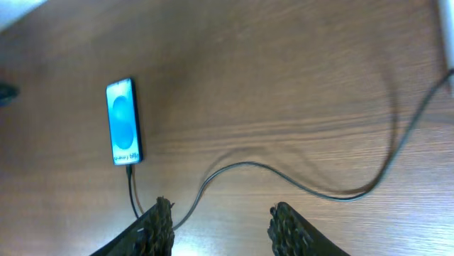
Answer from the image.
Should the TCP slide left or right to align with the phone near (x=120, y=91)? Left.
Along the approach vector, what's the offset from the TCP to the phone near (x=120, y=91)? 356 mm.
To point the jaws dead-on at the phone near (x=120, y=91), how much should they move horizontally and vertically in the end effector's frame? 202 mm to the left / 49 mm down.
